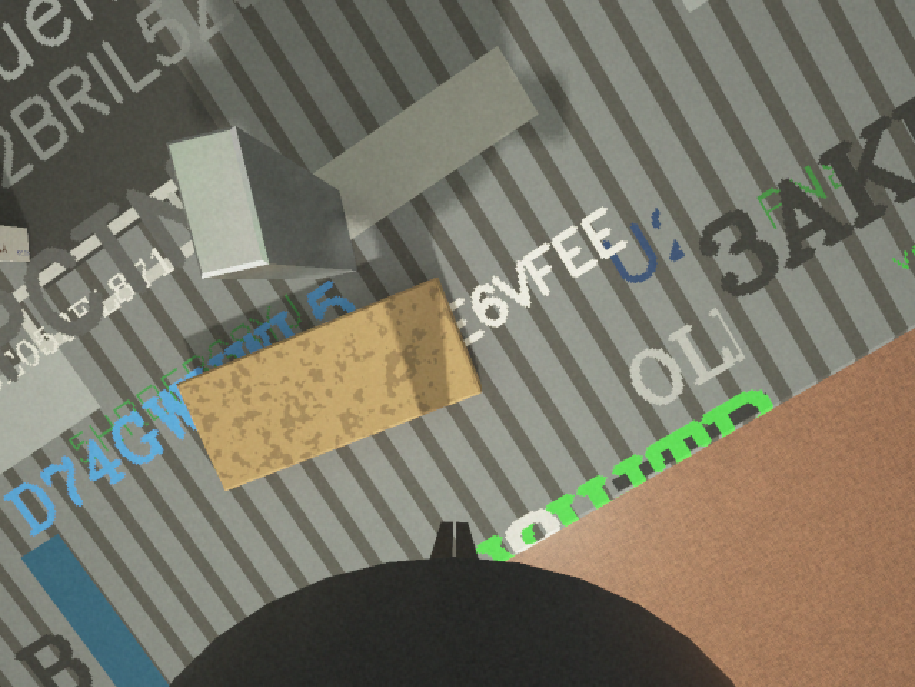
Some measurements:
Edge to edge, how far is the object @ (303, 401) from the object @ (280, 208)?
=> 0.4 inches.
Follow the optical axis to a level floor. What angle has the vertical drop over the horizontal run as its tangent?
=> 83°.
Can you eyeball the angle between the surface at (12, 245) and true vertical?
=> 0°.
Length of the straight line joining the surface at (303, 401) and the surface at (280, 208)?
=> 2.6 inches.
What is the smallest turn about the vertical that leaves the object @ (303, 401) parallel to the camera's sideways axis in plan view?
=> 22°.
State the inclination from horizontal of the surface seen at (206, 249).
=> 0°.
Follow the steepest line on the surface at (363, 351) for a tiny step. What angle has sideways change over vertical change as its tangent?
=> 90°.
